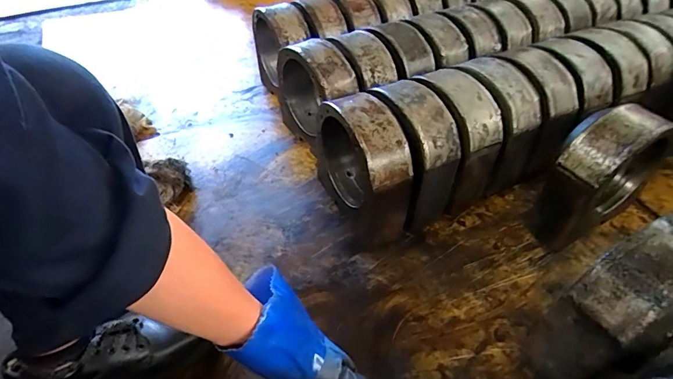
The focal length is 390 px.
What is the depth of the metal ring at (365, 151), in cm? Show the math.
Opposite edges: (359, 93), (359, 209)
True span ≈ 21.8 cm
Span in the image = 209 − 93 = 116 px
Depth = focal length × true span / span in the image = 390 × 21.8 / 116 = 73.3 cm
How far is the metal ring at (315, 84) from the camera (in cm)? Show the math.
Opposite edges: (309, 39), (309, 141)
True span ≈ 22.1 cm
Span in the image = 141 − 39 = 102 px
Depth = focal length × true span / span in the image = 390 × 22.1 / 102 = 84.5 cm
